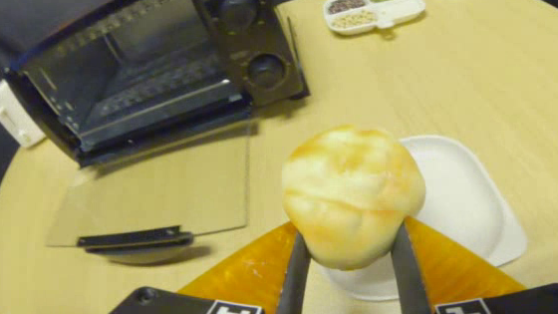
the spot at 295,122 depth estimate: 34.4 cm
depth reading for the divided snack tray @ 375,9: 41.4 cm
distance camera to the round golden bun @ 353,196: 13.5 cm
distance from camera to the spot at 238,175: 32.3 cm
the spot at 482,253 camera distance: 17.9 cm
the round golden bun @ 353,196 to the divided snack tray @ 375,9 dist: 40.2 cm
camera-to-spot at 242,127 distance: 37.0 cm
